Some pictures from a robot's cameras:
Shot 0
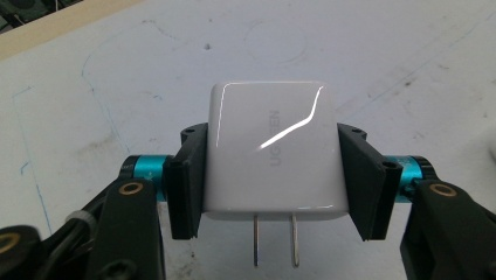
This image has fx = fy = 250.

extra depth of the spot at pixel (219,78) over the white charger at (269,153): 11.5 centimetres.
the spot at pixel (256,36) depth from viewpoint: 21.2 centimetres.
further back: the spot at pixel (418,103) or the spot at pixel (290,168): The spot at pixel (418,103).
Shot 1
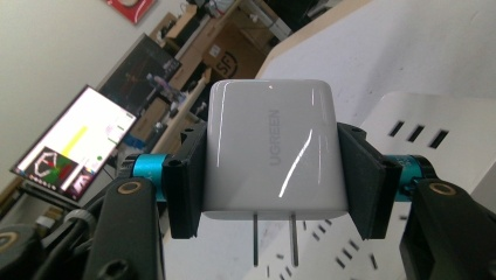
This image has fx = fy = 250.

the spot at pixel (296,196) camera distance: 7.1 centimetres.
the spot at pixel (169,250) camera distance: 40.1 centimetres.
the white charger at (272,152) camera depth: 7.5 centimetres.
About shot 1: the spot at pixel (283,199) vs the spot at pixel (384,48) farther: The spot at pixel (384,48).
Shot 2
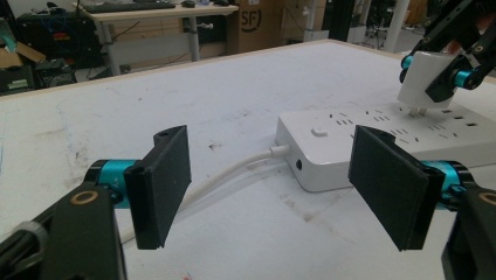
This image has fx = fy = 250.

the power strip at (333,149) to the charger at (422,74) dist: 11.5 centimetres.
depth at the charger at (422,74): 23.0 centimetres.
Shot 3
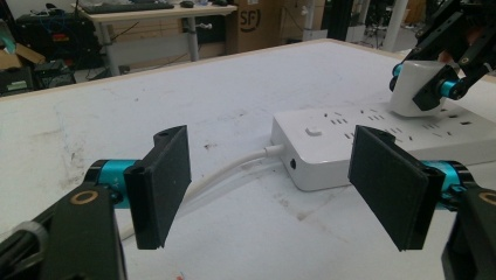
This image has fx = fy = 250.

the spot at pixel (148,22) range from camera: 203.9 centimetres.
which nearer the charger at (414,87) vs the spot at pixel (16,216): The spot at pixel (16,216).
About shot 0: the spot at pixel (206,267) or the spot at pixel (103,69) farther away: The spot at pixel (103,69).
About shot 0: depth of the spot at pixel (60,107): 18.8 centimetres.
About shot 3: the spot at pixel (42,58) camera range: 204.9 centimetres.
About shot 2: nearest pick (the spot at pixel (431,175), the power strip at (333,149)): The spot at pixel (431,175).
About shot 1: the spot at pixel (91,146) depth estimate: 149.1 centimetres.
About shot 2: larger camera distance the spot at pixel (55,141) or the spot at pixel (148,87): The spot at pixel (148,87).
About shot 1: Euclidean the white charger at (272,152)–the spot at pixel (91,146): 169.4 centimetres.
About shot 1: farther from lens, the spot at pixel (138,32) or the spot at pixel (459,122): The spot at pixel (138,32).
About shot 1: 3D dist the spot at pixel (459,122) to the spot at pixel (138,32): 336.4 centimetres.
